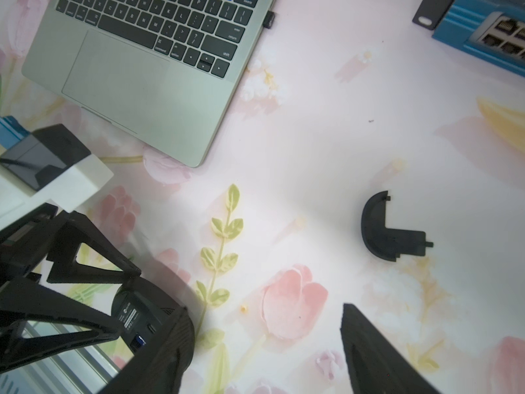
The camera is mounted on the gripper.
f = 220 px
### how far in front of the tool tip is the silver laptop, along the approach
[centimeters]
23.1 cm

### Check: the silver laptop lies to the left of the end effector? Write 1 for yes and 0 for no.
1

